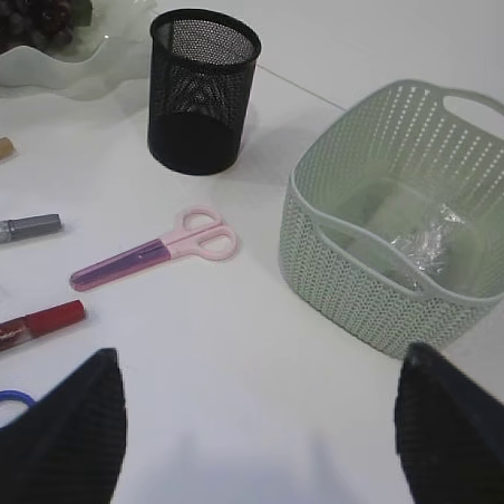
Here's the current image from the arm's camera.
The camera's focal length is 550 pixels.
What forward advance puts the fingertips level with the pen holder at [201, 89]? Roughly is fine. Use a full sentence. -> Projected onto the approach axis, the distance from the fingertips to the pen holder comes to 0.31 m.
Checking alignment with the pen holder: does the arm go left or right? Use a full sentence. -> Horizontally, the pen holder is offset from the gripper to the left.
State the lateral offset of the basket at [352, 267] with respect to the gripper tips. Roughly is fine. Use a full sentence. -> Laterally, the basket lies away from the gripper tips by 0.06 m right.
